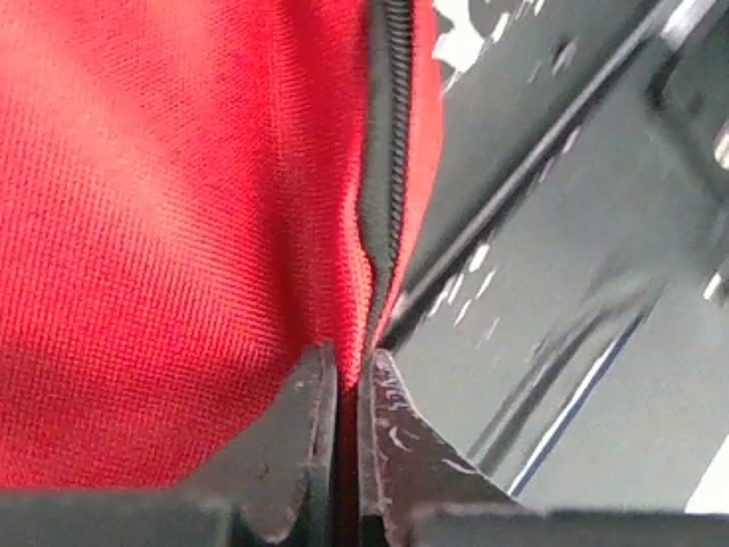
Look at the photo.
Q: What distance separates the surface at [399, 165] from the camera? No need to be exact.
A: Approximately 0.14 m.
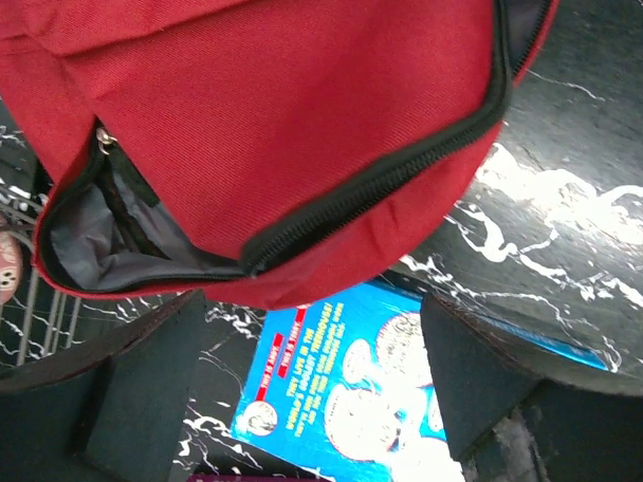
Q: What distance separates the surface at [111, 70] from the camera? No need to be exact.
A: Approximately 0.24 m.
